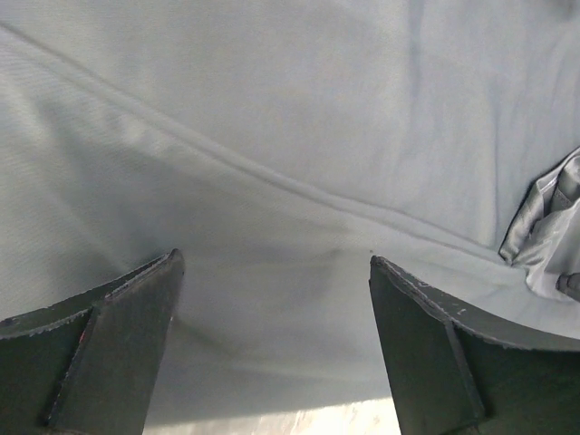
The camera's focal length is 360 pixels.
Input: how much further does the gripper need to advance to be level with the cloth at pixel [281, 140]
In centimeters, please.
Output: Roughly 5.7 cm ahead of the tips.
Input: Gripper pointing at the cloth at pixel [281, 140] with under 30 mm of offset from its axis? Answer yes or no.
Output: yes
